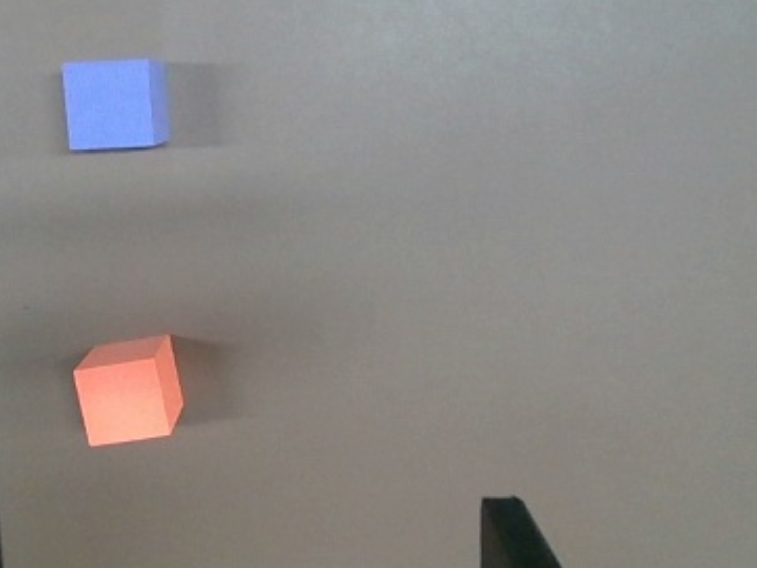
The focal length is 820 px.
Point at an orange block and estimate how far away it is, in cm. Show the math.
Position in the image: (129, 392)
Endpoints: (121, 344), (136, 437)
Apparent span = √((136 − 121)² + (437 − 344)²) = 94 px
True span ≈ 7.1 cm
Depth = focal length × true span / apparent span = 820 × 7.1 / 94 = 61.9 cm
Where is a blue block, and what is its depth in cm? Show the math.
Position in the image: (114, 97)
Endpoints: (113, 61), (118, 148)
Apparent span = √((118 − 113)² + (148 − 61)²) = 87 px
True span ≈ 5.9 cm
Depth = focal length × true span / apparent span = 820 × 5.9 / 87 = 55.6 cm
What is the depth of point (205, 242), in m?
0.64
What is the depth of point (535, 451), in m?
0.66
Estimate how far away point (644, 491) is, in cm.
65.8
